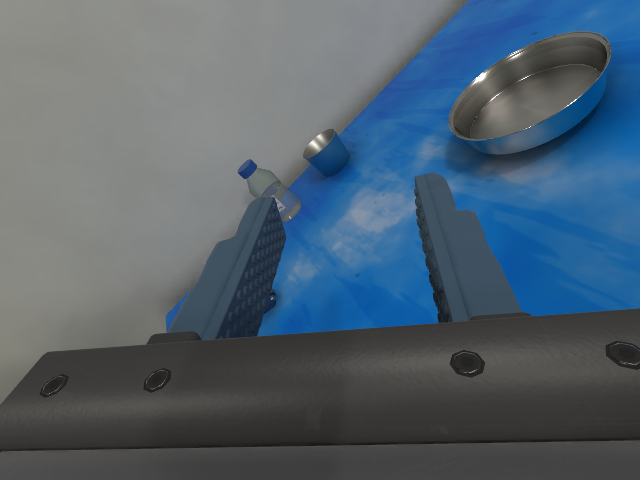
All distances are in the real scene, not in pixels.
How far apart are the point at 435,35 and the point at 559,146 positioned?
47.7cm

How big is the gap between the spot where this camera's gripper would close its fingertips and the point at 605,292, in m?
0.211

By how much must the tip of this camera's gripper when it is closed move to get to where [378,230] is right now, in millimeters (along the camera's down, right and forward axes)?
(1, 59, 309)

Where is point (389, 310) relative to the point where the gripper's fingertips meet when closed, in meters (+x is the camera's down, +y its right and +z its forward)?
(0.079, 0.056, 0.217)

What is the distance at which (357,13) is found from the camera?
698 mm

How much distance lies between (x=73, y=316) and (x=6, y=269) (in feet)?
0.421

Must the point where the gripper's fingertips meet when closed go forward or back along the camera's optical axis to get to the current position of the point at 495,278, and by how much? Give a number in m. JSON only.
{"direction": "back", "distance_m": 0.064}

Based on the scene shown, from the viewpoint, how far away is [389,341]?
63 millimetres

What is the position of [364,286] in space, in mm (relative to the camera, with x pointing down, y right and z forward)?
(50, 47, 414)

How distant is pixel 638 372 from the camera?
51 millimetres

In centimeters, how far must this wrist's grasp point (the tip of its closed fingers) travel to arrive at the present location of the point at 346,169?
47.8

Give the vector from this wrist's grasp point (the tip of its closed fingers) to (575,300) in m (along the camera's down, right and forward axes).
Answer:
(0.054, 0.164, 0.113)

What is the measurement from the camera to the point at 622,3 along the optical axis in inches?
17.05

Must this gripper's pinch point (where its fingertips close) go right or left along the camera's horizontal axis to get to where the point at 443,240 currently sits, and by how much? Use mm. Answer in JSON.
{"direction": "right", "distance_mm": 23}

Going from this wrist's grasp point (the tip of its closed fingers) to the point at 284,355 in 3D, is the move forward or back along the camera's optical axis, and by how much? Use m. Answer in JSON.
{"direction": "back", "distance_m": 0.087}

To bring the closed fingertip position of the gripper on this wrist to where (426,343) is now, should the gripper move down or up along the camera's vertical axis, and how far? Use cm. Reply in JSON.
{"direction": "down", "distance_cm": 2.9}

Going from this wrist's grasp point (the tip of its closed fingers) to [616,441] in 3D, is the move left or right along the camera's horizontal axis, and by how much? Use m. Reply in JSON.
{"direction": "right", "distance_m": 0.025}

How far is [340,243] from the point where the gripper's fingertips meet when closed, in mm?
344

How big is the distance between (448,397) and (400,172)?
47.8 cm

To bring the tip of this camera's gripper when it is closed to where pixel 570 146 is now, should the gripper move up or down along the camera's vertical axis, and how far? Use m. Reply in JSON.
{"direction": "up", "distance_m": 0.073}
